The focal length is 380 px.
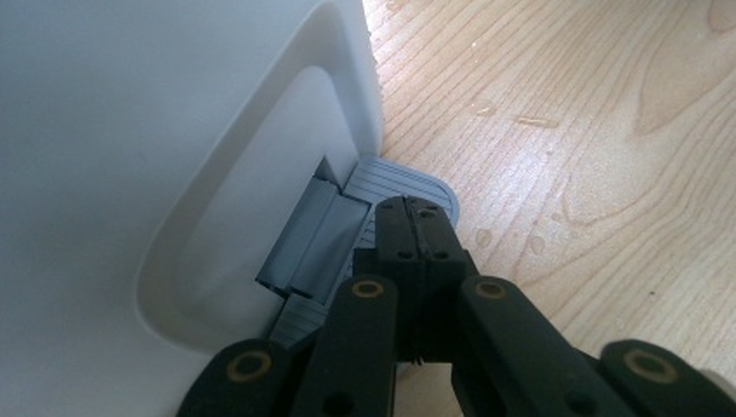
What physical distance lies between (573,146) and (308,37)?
0.10m

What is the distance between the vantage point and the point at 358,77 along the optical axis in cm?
9.9

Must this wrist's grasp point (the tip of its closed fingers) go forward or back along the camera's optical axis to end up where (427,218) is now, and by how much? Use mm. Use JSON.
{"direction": "back", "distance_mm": 21}

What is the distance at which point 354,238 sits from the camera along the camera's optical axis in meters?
0.10

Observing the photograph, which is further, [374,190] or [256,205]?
[374,190]

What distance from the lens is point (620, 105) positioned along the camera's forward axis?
0.14 m

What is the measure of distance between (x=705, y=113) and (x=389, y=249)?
0.13m

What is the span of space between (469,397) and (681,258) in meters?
0.09

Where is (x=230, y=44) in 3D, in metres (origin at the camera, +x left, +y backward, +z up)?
(0.022, -0.061, 0.027)

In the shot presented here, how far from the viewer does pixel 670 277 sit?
0.11 meters

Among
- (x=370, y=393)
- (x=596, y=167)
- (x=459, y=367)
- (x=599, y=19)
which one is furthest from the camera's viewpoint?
(x=599, y=19)

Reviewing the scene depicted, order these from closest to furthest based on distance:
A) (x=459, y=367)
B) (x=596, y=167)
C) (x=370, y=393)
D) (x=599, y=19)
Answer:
1. (x=370, y=393)
2. (x=459, y=367)
3. (x=596, y=167)
4. (x=599, y=19)

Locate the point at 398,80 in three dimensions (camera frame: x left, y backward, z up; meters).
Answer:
(-0.013, -0.160, 0.054)

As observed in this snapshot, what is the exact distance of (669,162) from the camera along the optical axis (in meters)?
0.12

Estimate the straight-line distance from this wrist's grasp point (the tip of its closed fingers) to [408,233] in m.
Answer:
0.03

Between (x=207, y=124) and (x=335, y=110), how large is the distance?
0.149 feet

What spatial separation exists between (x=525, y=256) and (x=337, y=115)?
0.236ft

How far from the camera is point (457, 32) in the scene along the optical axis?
6.59 inches

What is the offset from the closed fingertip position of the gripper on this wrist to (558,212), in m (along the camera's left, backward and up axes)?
(-0.052, -0.009, 0.006)

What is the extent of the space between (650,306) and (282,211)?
0.11 meters

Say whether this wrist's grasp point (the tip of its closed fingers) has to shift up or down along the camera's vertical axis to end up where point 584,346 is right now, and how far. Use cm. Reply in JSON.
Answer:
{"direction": "down", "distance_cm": 3.1}

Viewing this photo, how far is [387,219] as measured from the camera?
0.09 m

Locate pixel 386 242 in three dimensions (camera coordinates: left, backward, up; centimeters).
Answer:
(-0.4, -8.3, -0.7)

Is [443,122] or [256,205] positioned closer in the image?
[256,205]

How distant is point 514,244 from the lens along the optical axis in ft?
0.40

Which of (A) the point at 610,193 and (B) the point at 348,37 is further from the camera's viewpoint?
(A) the point at 610,193

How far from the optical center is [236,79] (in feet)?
0.21
